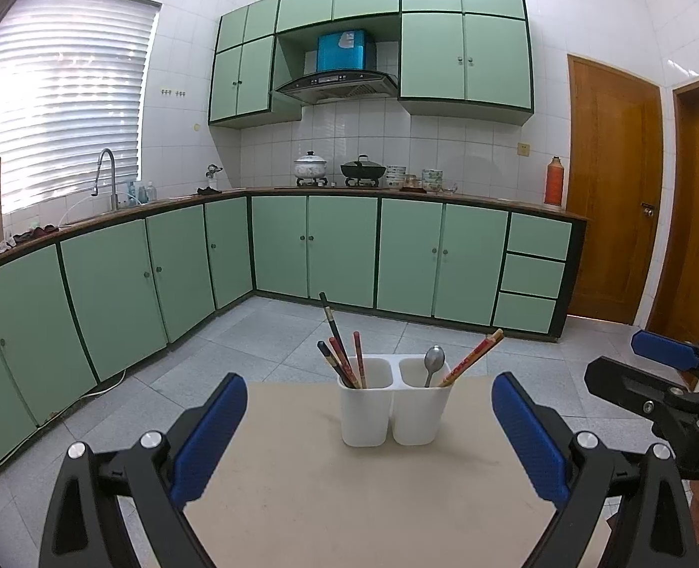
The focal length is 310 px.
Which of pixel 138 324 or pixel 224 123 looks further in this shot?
pixel 224 123

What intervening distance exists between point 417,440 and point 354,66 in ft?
7.084

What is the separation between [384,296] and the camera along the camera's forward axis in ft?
6.255

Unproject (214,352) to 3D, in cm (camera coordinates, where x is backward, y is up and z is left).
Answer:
(-152.4, -36.3, 73.5)

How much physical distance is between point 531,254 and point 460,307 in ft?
1.733

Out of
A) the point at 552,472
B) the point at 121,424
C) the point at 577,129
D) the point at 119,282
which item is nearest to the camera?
the point at 552,472

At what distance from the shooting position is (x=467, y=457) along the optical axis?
37.7 centimetres

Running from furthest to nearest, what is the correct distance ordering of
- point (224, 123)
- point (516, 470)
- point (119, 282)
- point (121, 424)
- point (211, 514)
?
point (224, 123)
point (119, 282)
point (121, 424)
point (516, 470)
point (211, 514)

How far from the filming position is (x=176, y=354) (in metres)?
1.472

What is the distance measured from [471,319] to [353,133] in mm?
1606

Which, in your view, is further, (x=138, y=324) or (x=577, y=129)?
(x=577, y=129)

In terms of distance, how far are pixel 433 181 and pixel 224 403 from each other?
177.0 cm

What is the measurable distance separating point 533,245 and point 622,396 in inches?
65.56

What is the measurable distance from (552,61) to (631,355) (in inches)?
84.75

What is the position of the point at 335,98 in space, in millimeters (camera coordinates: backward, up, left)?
(-2109, 1455, 127)

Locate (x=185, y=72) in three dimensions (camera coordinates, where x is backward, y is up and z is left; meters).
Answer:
(-1.696, 1.625, 1.291)

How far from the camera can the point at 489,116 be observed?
1665mm

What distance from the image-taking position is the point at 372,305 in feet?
6.413

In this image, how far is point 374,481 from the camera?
13.78 inches

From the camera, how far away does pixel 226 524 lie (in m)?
0.269

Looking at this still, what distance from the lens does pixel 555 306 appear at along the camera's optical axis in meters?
1.512

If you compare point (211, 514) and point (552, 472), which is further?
point (211, 514)

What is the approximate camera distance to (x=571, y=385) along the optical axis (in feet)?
3.929
